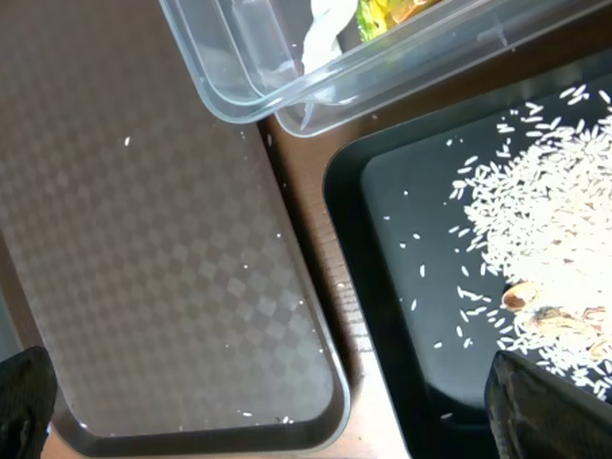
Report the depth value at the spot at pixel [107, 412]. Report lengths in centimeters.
I'd say 37.1 cm.
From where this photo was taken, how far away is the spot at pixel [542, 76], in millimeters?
Its depth is about 210 mm.
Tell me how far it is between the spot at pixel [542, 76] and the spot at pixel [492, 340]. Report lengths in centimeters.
Looks like 13.5 cm.
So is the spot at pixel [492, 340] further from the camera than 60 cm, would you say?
no
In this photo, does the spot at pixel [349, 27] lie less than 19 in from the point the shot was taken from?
yes
